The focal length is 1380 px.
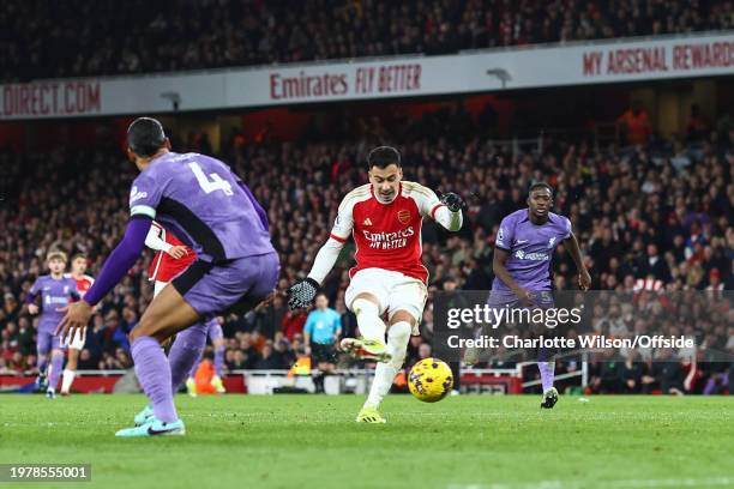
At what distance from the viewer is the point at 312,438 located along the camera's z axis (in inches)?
384

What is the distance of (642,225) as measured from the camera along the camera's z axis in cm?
2642

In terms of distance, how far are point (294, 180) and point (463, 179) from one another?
517 centimetres

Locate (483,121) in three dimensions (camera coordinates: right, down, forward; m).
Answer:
(2.99, -3.15, 35.38)

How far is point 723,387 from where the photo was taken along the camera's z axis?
72.5 ft

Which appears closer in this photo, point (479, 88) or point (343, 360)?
point (343, 360)

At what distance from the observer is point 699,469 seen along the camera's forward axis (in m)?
7.61

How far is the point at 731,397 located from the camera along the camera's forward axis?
20.6 m

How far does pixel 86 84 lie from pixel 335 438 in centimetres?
3054

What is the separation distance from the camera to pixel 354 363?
25359 mm

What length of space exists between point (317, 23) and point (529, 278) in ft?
72.2

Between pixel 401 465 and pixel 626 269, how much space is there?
17.8 metres

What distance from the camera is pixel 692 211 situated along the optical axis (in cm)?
2692

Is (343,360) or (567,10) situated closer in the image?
(343,360)

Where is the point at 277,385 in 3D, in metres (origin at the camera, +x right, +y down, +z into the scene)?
(-1.66, 2.61, 25.64)

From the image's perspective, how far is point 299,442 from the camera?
9.27 m

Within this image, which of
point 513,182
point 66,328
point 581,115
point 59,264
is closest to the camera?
point 66,328

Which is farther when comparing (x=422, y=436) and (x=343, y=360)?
(x=343, y=360)

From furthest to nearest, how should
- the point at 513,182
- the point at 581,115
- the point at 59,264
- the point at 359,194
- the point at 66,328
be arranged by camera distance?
1. the point at 581,115
2. the point at 513,182
3. the point at 59,264
4. the point at 359,194
5. the point at 66,328

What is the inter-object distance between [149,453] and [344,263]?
21142mm

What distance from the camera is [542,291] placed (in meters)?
16.7

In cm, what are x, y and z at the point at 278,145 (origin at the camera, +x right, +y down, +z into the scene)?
(-247, -277, 3872)

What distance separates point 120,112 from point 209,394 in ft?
51.8
